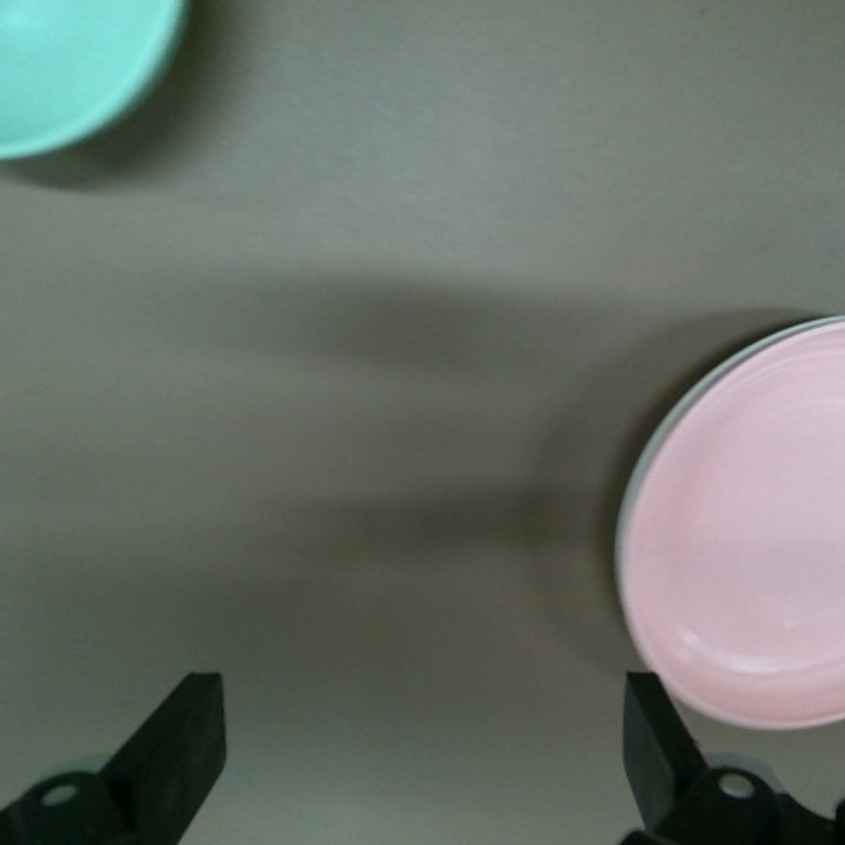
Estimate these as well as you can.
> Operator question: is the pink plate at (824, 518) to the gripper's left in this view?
No
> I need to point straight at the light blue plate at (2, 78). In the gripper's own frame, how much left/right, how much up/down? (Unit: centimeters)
The alignment correction needed for the light blue plate at (2, 78) in the tool frame is 15.1 cm to the left and 17.7 cm up.
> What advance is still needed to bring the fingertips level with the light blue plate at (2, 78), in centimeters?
The fingertips would draw even with the light blue plate at (2, 78) after a forward move of 8.5 cm.
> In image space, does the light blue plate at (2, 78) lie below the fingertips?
No.
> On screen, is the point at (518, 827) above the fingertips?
No.
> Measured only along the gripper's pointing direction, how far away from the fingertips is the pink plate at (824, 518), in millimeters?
The approach-axis offset between the TCP and the pink plate at (824, 518) is 155 mm.
